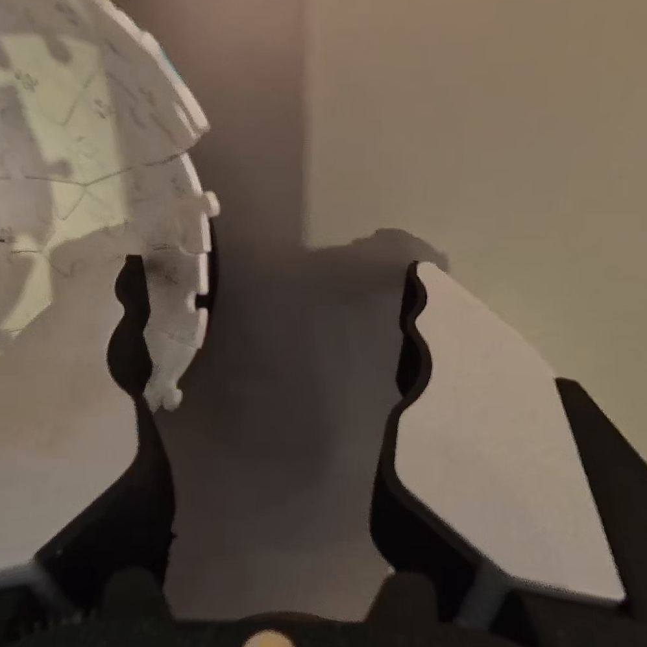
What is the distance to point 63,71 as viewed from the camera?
0.303 feet

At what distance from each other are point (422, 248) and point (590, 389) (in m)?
0.062

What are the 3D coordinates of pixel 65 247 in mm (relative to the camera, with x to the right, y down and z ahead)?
(-71, -21, 136)

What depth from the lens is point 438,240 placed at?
149mm

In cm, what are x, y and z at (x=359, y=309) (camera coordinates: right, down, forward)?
(1.0, -0.5, 15.3)

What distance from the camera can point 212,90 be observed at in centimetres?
14.2

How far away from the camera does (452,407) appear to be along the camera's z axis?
0.085 metres

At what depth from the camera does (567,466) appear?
0.078 metres

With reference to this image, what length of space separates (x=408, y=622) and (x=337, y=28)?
0.138 metres

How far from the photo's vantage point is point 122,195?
11.8 centimetres

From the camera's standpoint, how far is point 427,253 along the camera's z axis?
14.9cm

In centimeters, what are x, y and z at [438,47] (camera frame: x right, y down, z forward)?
(3.0, -7.4, 13.9)

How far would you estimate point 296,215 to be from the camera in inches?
5.83

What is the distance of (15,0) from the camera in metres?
0.076
